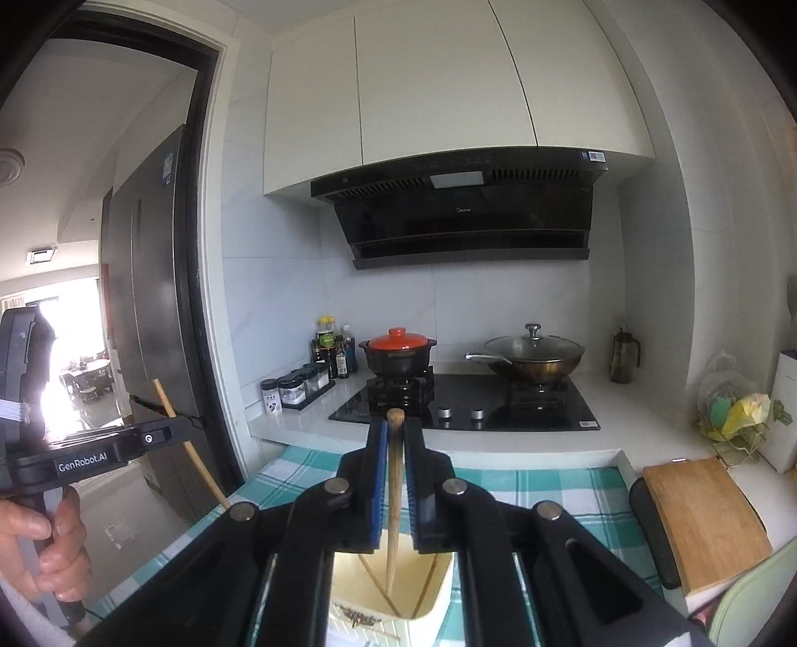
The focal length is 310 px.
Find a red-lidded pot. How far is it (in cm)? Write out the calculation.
Position in the image: (399, 353)
Endpoints: (385, 376), (403, 328)
Size in pixels = √((403 - 385)² + (376 - 328)²) = 51 px
True size ≈ 16.5 cm
Distance from the camera = focal length · true size / size in pixels = 310 · 16.5 / 51 = 100.3 cm
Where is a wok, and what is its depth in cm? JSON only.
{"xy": [535, 358], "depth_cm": 73.8}
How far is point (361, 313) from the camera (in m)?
1.296
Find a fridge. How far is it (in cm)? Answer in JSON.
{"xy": [153, 317], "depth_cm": 87.8}
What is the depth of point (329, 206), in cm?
124.5
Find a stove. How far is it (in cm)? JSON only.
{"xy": [461, 405], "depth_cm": 87.9}
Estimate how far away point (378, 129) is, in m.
0.736
